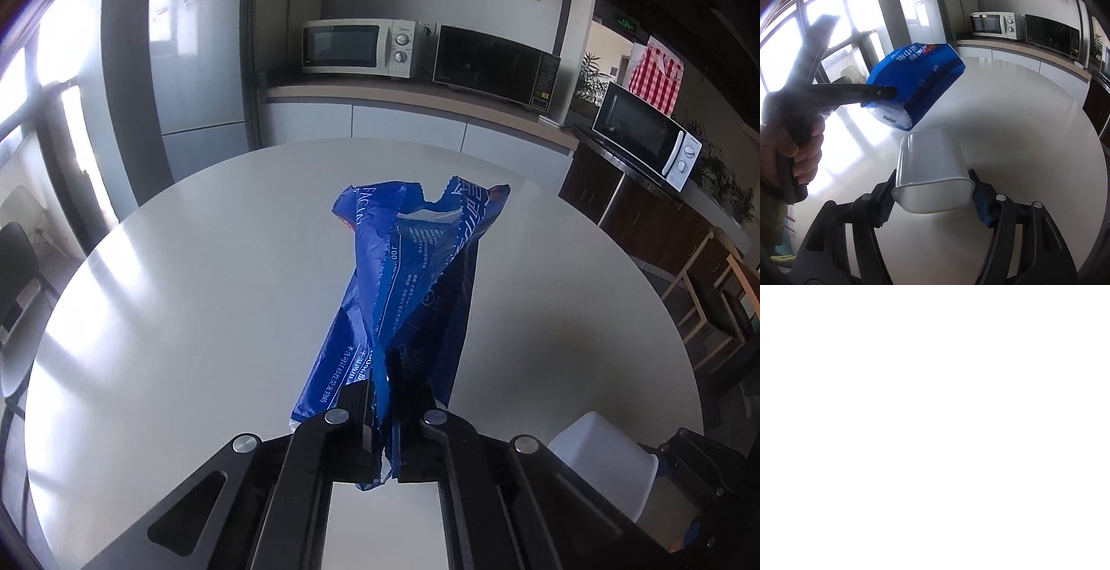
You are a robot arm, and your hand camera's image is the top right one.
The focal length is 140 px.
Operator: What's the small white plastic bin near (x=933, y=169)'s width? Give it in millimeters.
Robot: 48 mm.
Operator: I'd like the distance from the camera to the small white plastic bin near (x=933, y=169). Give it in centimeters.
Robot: 8.3 cm.
